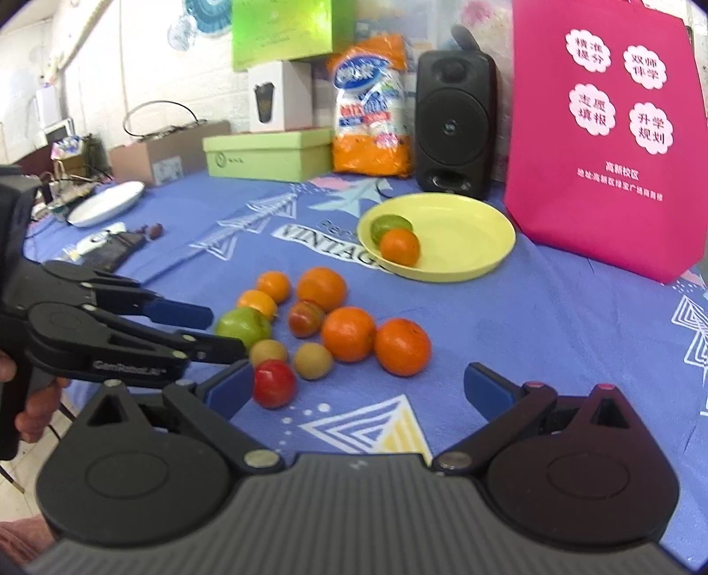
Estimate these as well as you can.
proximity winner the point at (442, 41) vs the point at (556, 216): the point at (556, 216)
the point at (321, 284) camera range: 278 millimeters
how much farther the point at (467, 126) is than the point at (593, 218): 102 millimeters
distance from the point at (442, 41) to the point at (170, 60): 856 millimeters
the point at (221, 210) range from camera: 494 millimeters
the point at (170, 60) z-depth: 750 millimeters
